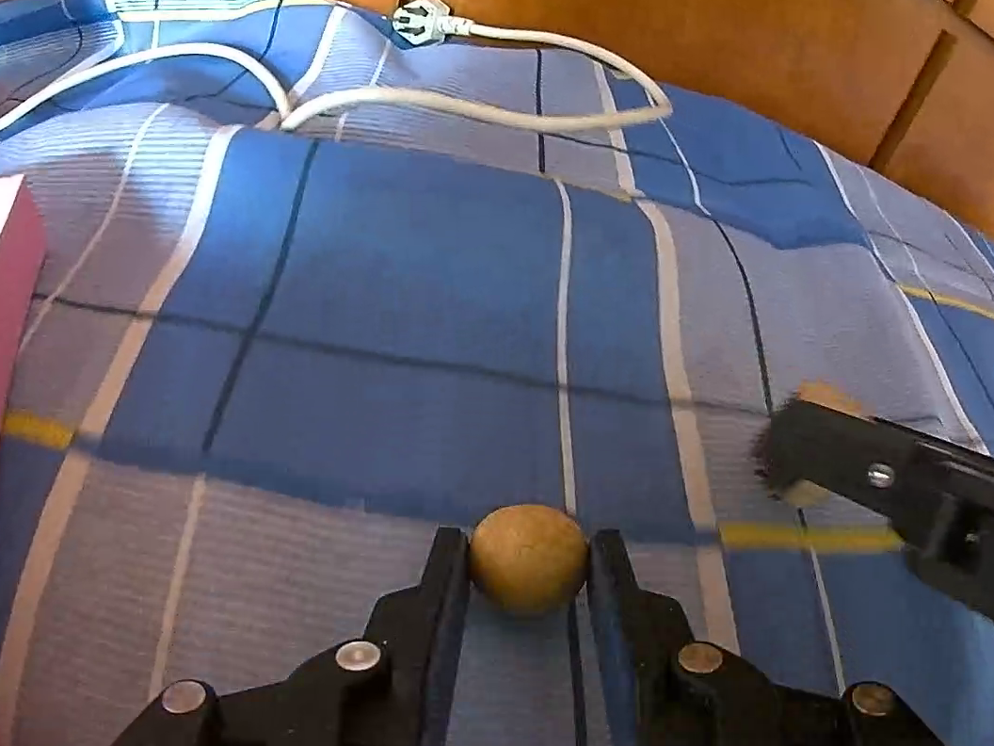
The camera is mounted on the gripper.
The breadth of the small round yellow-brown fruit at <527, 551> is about 0.9 inches.
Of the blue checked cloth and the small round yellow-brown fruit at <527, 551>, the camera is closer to the small round yellow-brown fruit.
